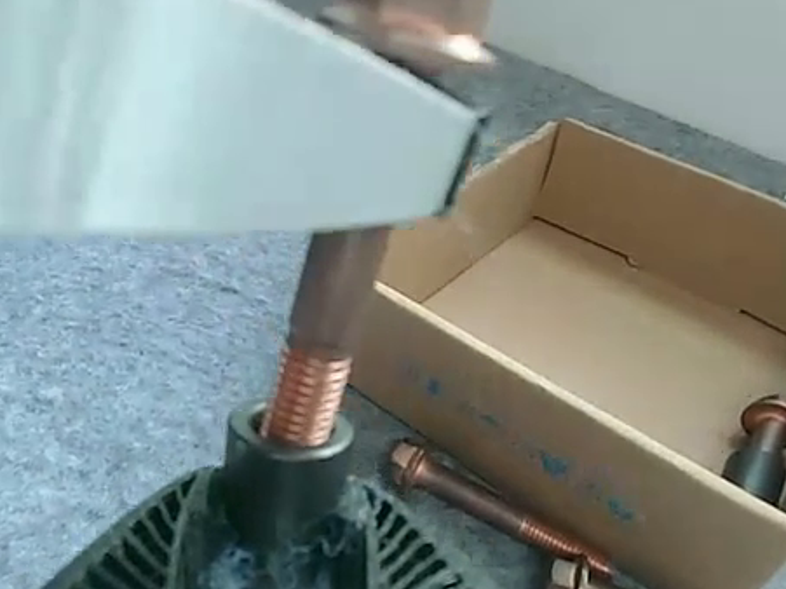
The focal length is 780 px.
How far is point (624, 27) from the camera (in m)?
0.47
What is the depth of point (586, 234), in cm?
35.8
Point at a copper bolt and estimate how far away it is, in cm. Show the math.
Position in the image: (415, 471)
Edge pixels: (393, 460), (610, 569)
Apparent size = sqrt((610 - 393)**2 + (569 - 460)**2) = 243 px
Actual size ~ 7.2 cm
Depth = focal length * actual size / apparent size = 780 * 7.2 / 243 = 23.1 cm
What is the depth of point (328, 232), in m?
0.10
